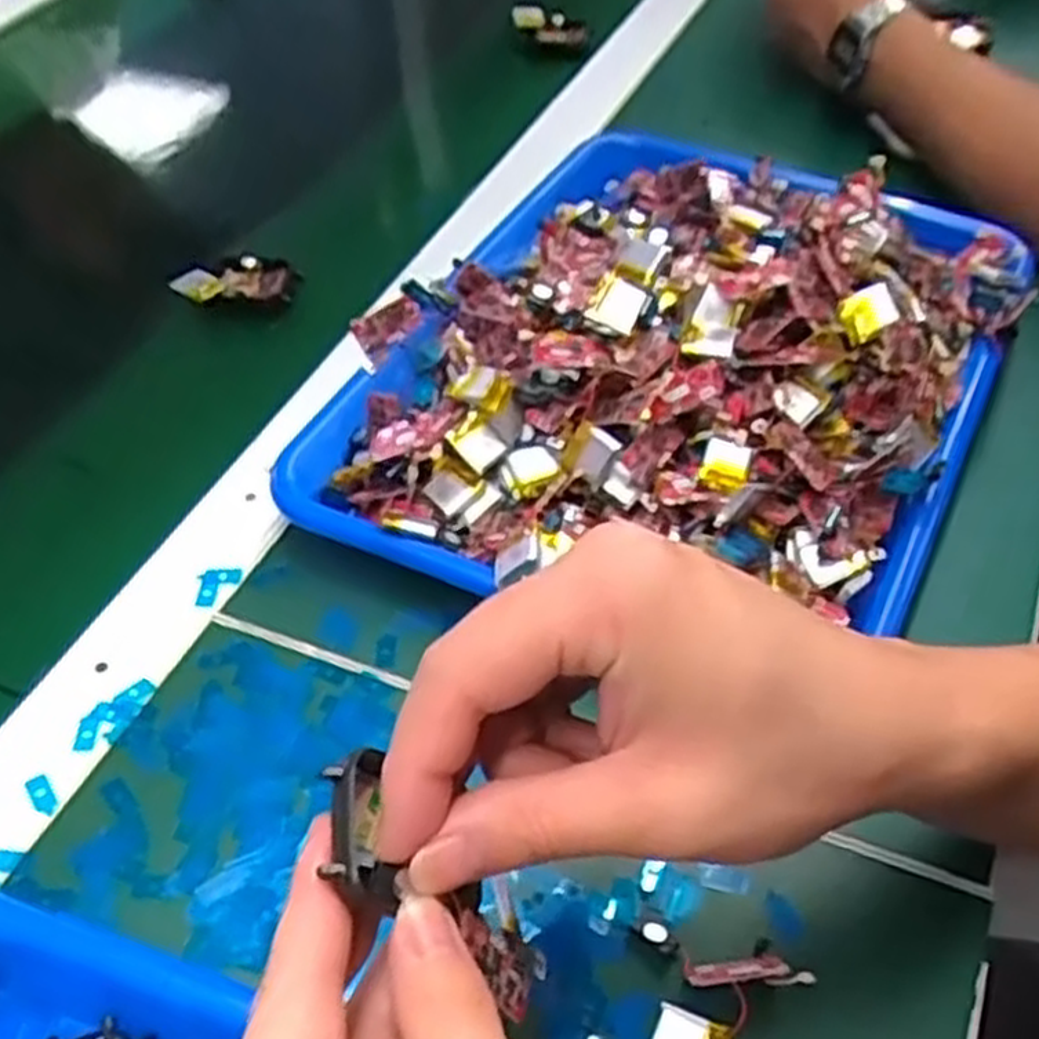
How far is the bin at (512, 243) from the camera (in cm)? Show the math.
Endpoints: (298, 431), (920, 589)
True span ≈ 28.4 cm
Span in the image = √((920 − 298)² + (589 − 431)²) = 642 px
Focal length ≈ 1030 px
Distance = focal length × true span / span in the image = 1030 × 28.4 / 642 = 45.6 cm
